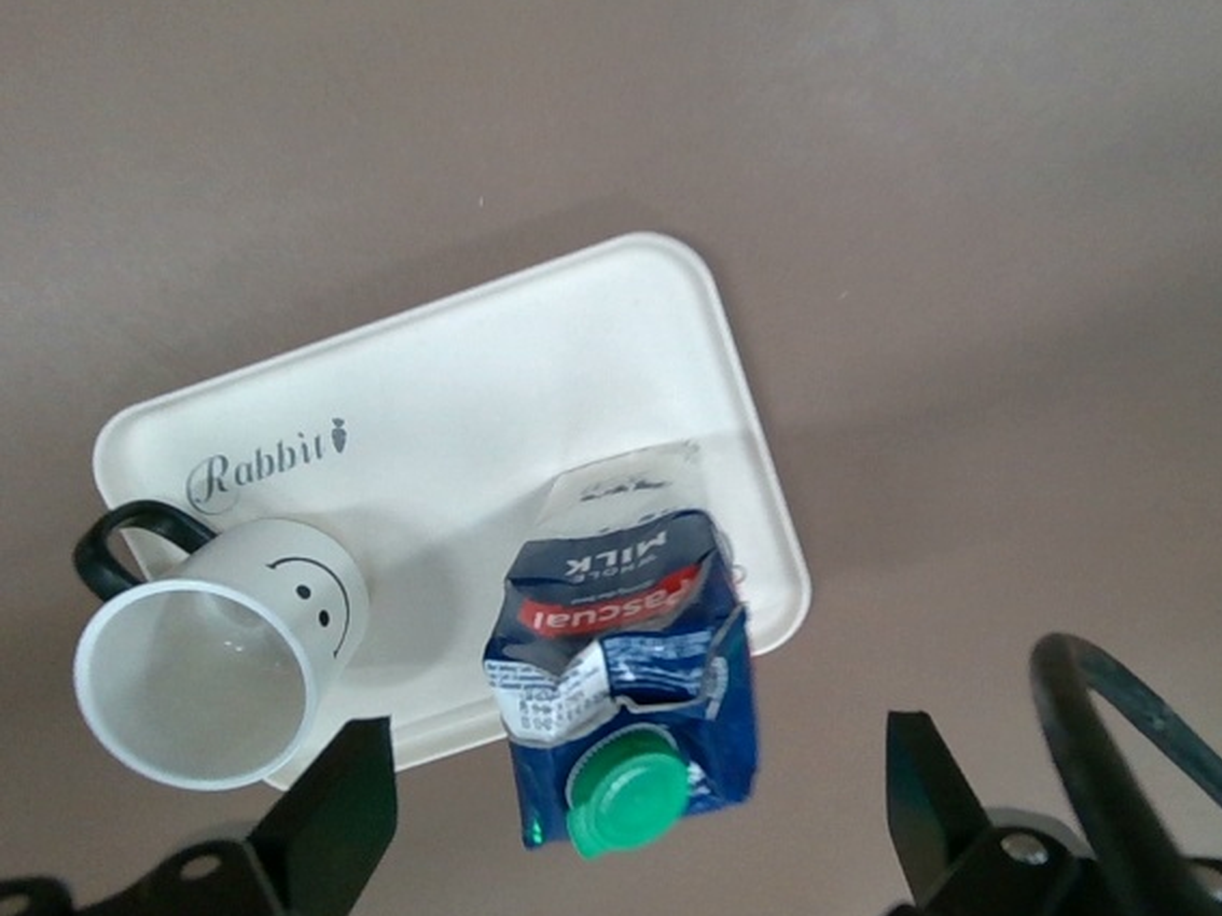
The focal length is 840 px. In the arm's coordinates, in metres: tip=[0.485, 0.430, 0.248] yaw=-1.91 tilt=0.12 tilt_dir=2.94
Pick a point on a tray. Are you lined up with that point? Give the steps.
Tray: at (414, 432)
Where the gripper would land: (658, 430)
Gap right in the picture ≈ -0.116 m
Gap up in the picture ≈ 0.002 m
Picture right, in the arm's axes = (cos(yaw), sin(yaw)) = (cos(-1.91), sin(-1.91)) = (-0.333, -0.943)
Picture up, in the arm's axes = (-sin(yaw), cos(yaw)) = (0.943, -0.333)
Move = gap right · picture right + gap up · picture up = -0.116 · (-0.333, -0.943) + 0.002 · (0.943, -0.333) = (0.041, 0.109) m
Target = tip + move = (0.485, 0.430) + (0.041, 0.109) = (0.526, 0.539) m
Length of the move = √(0.041² + 0.109²) = 0.116 m
Lined up (within 0.02 m)? 0.116 ≥ 0.02, so no
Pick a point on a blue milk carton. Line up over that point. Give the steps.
Blue milk carton: at (615, 656)
Where the gripper would land: (658, 430)
Gap right in the picture ≈ -0.010 m
Gap up in the picture ≈ -0.015 m
Picture right, in the arm's axes = (cos(yaw), sin(yaw)) = (cos(-1.91), sin(-1.91)) = (-0.333, -0.943)
Picture up, in the arm's axes = (-sin(yaw), cos(yaw)) = (0.943, -0.333)
Move = gap right · picture right + gap up · picture up = -0.010 · (-0.333, -0.943) + (-0.015) · (0.943, -0.333) = (-0.011, 0.014) m
Target = tip + move = (0.485, 0.430) + (-0.011, 0.014) = (0.474, 0.444) m
Length of the move = √((-0.011)² + 0.014²) = 0.018 m
Lined up before the move (within 0.02 m)? 0.018 < 0.02, so yes
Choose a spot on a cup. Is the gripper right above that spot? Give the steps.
Cup: at (207, 662)
Where the gripper would land: (658, 430)
Gap right in the picture ≈ -0.214 m
Gap up in the picture ≈ -0.100 m
Picture right, in the arm's axes = (cos(yaw), sin(yaw)) = (cos(-1.91), sin(-1.91)) = (-0.333, -0.943)
Picture up, in the arm's axes = (-sin(yaw), cos(yaw)) = (0.943, -0.333)
Move = gap right · picture right + gap up · picture up = -0.214 · (-0.333, -0.943) + (-0.100) · (0.943, -0.333) = (-0.023, 0.235) m
Target = tip + move = (0.485, 0.430) + (-0.023, 0.235) = (0.462, 0.665) m
Length of the move = √((-0.023)² + 0.235²) = 0.236 m
Lined up (within 0.02 m)? 0.236 ≥ 0.02, so no
